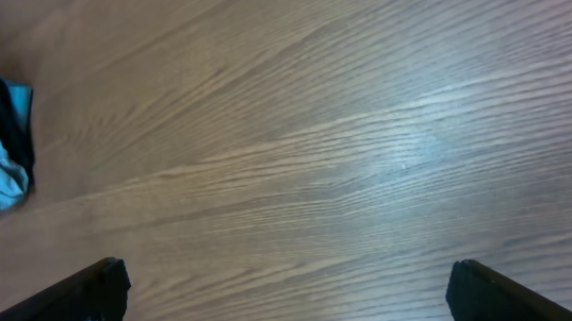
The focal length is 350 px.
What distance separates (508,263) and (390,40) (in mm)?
265

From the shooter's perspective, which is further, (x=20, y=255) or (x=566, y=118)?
(x=20, y=255)

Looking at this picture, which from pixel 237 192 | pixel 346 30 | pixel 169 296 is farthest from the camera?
pixel 169 296

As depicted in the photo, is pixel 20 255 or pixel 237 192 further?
pixel 20 255

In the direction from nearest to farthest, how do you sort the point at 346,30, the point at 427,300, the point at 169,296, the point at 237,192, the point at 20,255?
the point at 427,300 < the point at 346,30 < the point at 237,192 < the point at 169,296 < the point at 20,255

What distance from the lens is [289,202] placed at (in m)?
0.45

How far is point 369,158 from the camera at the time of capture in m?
0.40

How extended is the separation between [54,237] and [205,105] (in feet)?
1.42

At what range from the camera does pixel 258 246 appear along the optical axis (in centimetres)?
47.1

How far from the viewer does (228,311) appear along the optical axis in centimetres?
49.3

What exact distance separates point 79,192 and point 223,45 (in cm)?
39.5

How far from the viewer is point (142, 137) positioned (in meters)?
0.56

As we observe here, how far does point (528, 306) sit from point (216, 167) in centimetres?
45.9

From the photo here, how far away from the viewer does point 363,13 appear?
0.41m

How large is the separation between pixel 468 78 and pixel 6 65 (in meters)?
0.90

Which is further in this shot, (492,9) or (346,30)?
(346,30)

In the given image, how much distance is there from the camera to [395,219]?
392 millimetres

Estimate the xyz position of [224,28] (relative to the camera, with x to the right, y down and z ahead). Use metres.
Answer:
(-0.089, -0.192, 0.493)

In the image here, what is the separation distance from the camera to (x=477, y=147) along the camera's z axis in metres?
0.35

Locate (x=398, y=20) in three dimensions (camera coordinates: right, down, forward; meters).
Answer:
(0.129, -0.160, 0.387)

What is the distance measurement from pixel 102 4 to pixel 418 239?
0.64 meters

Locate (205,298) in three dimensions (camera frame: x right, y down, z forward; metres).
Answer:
(-0.118, 0.201, 0.511)

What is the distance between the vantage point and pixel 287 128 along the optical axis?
450 millimetres
